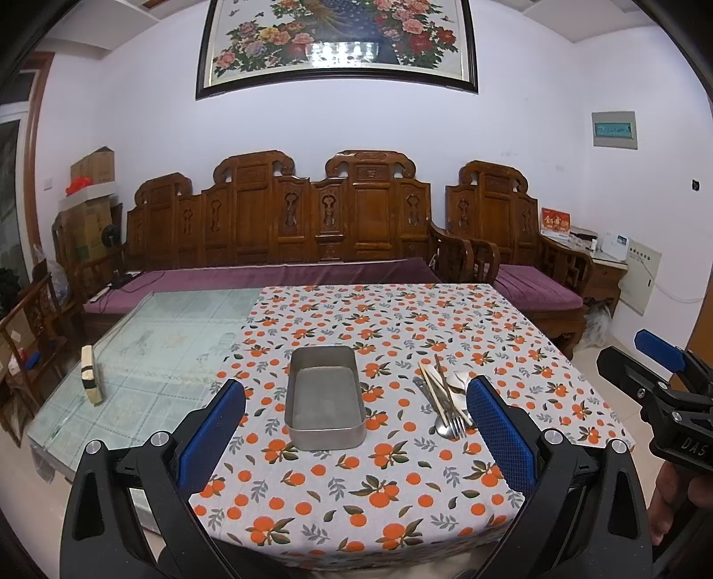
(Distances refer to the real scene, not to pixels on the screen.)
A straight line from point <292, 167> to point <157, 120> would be 1.14m long.
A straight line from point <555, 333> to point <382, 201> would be 1.19m long.
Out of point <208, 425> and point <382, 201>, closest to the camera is point <208, 425>.
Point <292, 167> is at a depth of 1.42m.
